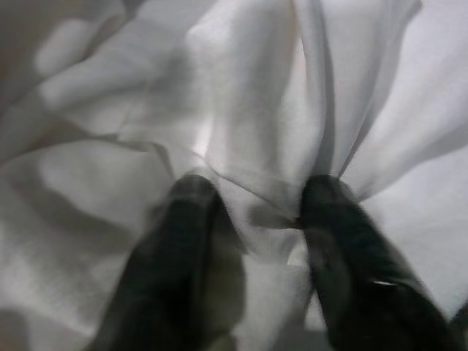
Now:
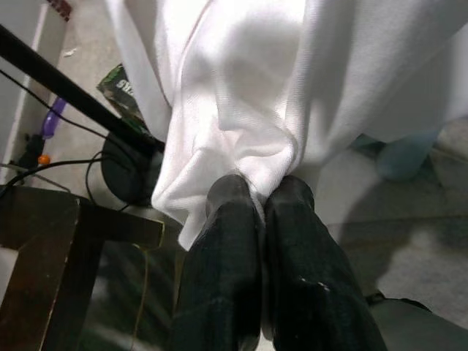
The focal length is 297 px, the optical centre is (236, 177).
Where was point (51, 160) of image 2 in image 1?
out of view
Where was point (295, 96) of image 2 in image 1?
moved
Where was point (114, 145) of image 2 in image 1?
out of view
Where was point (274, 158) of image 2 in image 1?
moved
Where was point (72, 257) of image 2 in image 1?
out of view
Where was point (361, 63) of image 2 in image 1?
moved
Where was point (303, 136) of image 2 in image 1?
moved
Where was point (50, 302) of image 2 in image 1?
out of view
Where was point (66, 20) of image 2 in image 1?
out of view
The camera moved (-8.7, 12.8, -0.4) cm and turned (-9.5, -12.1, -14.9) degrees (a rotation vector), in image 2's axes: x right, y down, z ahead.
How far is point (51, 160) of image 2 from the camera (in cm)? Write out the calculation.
Same point in image 1: out of view, so can't triangulate
Depth by eye ≈ 85.6 cm
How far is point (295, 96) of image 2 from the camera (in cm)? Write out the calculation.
Same point in image 1: it moved, so can't triangulate
Depth by eye ≈ 7.9 cm
